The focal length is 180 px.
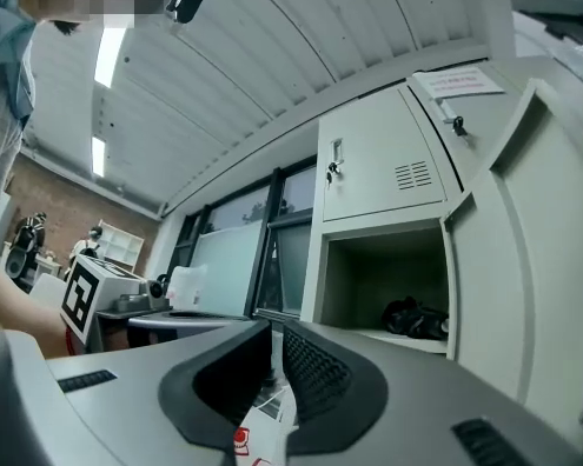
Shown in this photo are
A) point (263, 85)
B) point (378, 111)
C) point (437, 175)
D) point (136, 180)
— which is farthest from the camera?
point (136, 180)

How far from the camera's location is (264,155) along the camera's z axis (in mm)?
1768

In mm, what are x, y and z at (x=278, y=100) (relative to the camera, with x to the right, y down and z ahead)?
(-103, -1239, 1430)

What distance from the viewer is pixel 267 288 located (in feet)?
4.81

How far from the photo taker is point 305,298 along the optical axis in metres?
0.38

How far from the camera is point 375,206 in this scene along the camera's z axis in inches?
14.15

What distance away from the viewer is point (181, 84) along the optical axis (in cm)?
120.0

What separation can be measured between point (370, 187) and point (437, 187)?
0.14m

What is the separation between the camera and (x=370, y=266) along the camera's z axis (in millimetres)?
692

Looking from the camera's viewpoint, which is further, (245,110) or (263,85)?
(245,110)

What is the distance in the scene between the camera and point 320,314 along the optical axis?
0.35 metres

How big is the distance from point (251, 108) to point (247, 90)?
0.20 m

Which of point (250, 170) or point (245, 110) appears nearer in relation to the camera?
point (245, 110)

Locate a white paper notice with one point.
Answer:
(457, 81)

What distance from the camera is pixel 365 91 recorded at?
1086 mm

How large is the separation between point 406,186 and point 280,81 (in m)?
1.55

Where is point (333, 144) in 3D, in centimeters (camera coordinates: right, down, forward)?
(13.3, -27.2, 50.8)

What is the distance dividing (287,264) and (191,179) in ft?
7.84
